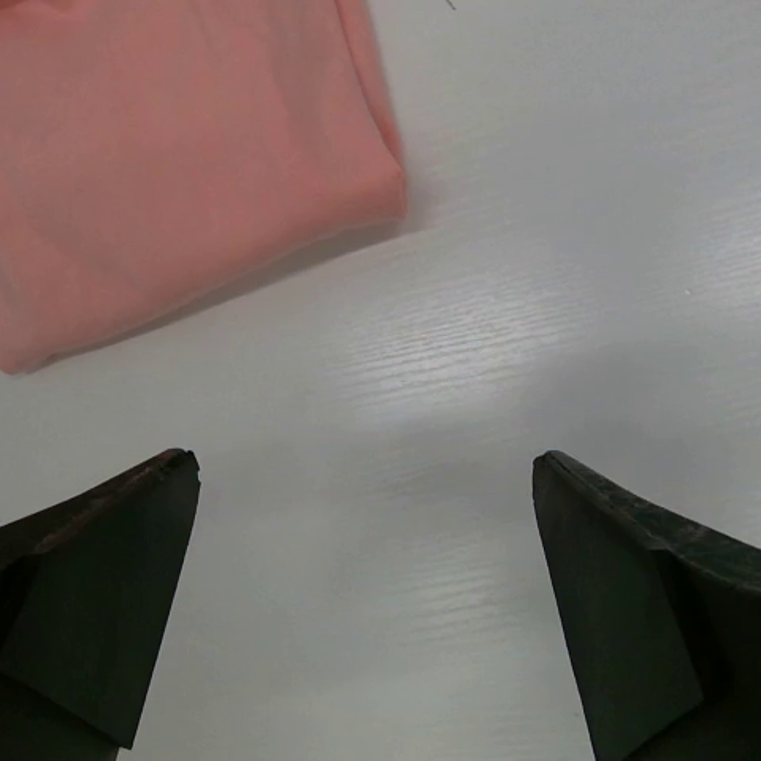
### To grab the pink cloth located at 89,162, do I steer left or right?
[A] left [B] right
[A] left

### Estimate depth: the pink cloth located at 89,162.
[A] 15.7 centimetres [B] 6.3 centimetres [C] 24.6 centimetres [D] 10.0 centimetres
[C] 24.6 centimetres

